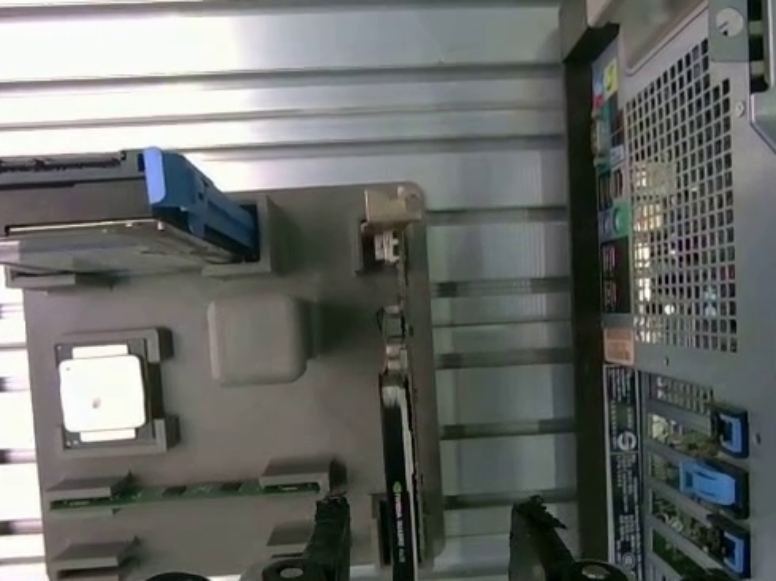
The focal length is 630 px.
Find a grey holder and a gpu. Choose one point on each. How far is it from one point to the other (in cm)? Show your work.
Grey holder: at (262, 337), depth ≈ 19.6 cm
Gpu: at (393, 417), depth ≈ 26.5 cm
Offset across the image ≈ 5.3 cm
Depth offset = 26.5 - 19.6 = 6.9 cm
Straight-line distance = sqrt(offset across the image^2 + depth offset^2) = sqrt(5.3^2 + 6.9^2) = 8.7 cm
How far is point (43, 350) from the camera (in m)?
0.33
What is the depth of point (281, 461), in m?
0.34
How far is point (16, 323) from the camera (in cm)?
33.9
